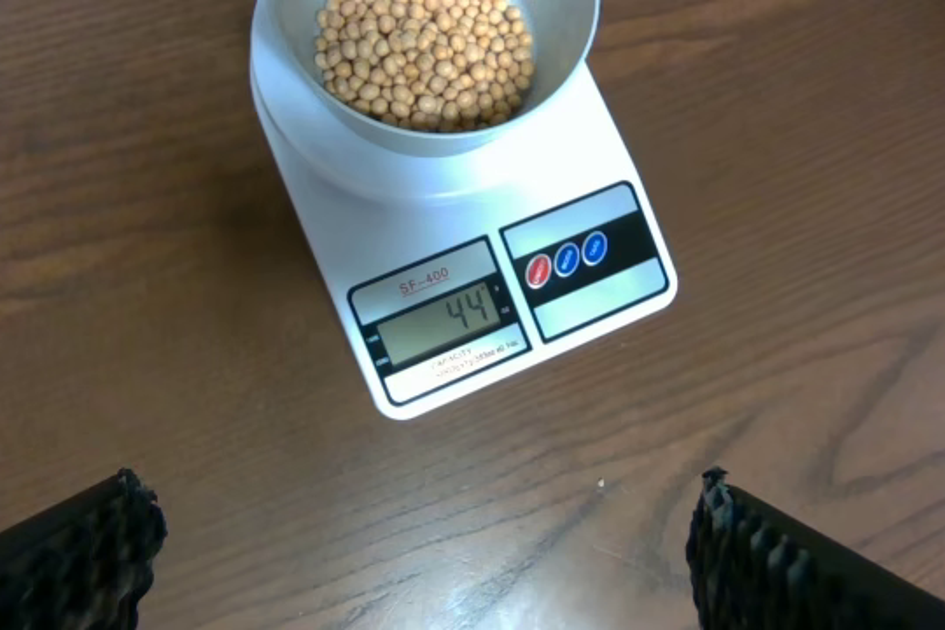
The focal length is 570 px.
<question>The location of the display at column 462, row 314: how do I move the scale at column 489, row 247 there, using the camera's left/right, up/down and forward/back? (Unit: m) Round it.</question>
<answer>0.01 left, 0.03 down, 0.00 back</answer>
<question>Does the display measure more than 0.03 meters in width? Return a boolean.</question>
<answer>False</answer>
